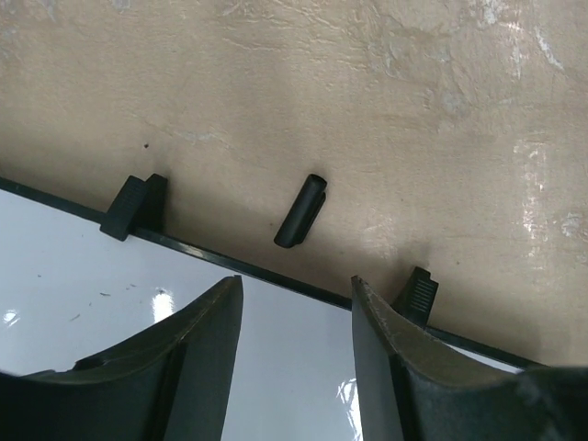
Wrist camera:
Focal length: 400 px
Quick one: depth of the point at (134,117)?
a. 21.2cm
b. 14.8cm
a
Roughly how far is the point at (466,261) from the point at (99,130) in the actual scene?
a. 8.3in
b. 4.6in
a
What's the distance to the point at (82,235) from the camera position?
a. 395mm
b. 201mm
b
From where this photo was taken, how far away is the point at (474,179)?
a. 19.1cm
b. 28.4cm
a
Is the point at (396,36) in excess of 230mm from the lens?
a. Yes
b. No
b
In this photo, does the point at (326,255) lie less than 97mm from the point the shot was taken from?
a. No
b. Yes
a
